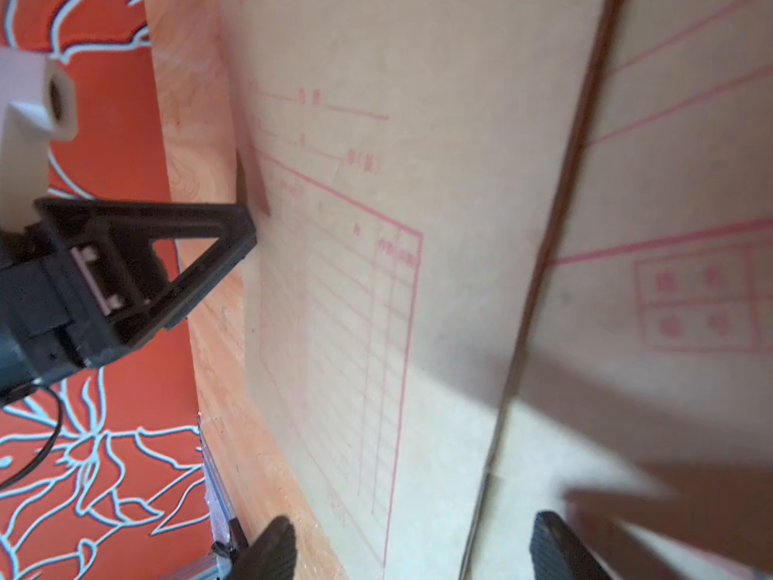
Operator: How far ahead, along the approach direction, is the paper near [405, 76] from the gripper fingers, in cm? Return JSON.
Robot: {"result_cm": 5.9}
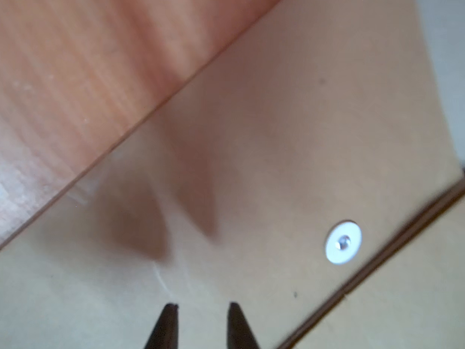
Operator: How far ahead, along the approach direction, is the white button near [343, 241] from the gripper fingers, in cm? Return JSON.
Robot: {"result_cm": 4.8}
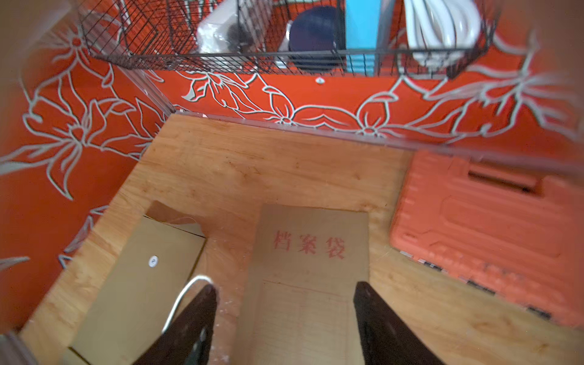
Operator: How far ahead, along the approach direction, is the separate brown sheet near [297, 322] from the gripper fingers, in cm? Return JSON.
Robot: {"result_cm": 16.5}
